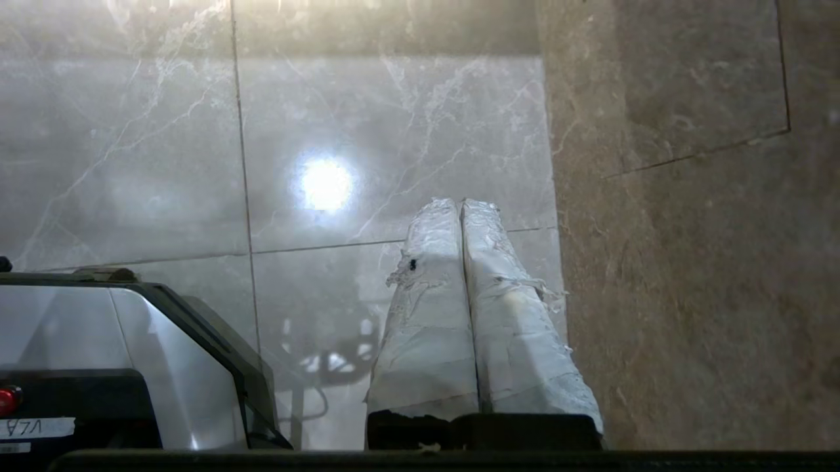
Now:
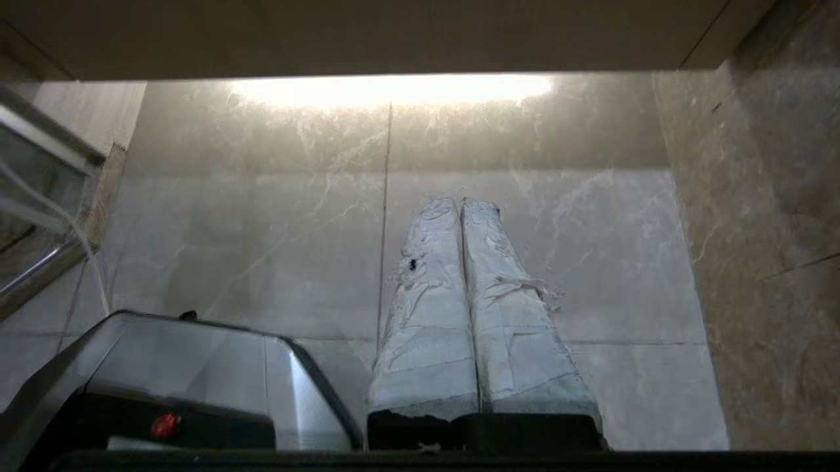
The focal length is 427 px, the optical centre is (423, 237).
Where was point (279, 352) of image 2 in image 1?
[133, 302]
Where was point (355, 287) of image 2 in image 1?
[216, 199]
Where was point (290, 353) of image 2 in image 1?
[146, 301]
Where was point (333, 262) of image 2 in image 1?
[185, 172]
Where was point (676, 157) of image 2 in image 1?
[547, 45]
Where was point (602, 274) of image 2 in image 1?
[473, 169]
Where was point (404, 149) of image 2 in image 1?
[254, 26]
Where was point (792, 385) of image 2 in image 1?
[614, 266]
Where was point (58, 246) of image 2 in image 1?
out of view
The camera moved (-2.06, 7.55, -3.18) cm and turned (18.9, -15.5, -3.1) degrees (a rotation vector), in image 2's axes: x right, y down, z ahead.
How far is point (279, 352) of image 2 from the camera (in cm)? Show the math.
Match in image 1: (133, 302)
Lens distortion: small
Without the rotation = (133, 302) rotated by (-18.9, 15.5, 3.1) degrees = (254, 427)
Shift in y = 427 - 352 = 75 px
Pixels from centre = 427 - 237 = 190 px
Depth = (focal length · move down - pixels from centre · move ahead) / shift = (427 · 7.55 - 190 · (-3.18)) / 75 = (3223.85 - (-604.2)) / 75 = 3828.05 / 75 = 51.0 cm
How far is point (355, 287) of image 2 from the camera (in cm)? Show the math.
Match in image 1: (216, 199)
Lens distortion: small
Without the rotation = (216, 199) rotated by (-18.9, 15.5, 3.1) degrees = (341, 332)
Shift in y = 332 - 287 = 45 px
Pixels from centre = 332 - 237 = 95 px
Depth = (focal length · move down - pixels from centre · move ahead) / shift = (427 · 7.55 - 95 · (-3.18)) / 45 = (3223.85 - (-302.1)) / 45 = 3525.95 / 45 = 78.4 cm
